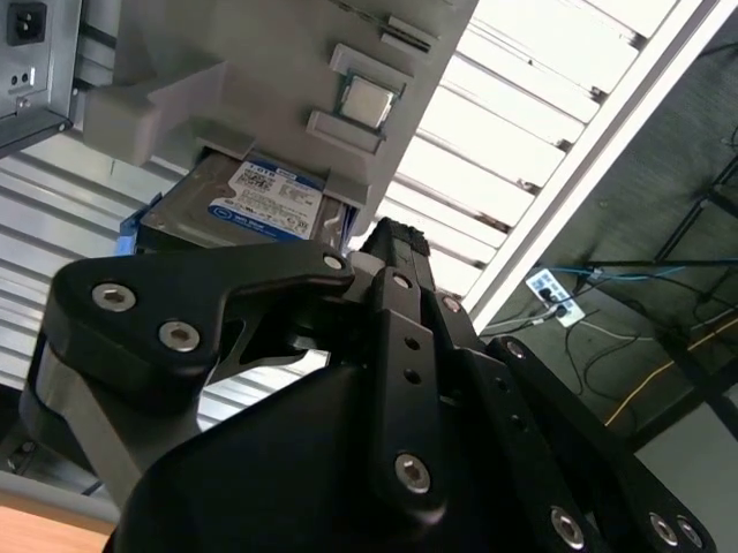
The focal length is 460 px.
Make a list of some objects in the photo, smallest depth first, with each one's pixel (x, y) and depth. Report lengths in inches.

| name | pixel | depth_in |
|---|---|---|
| metal power supply unit | [226, 201] | 10.6 |
| metal power supply unit | [38, 39] | 11.7 |
| white power strip | [559, 296] | 55.0 |

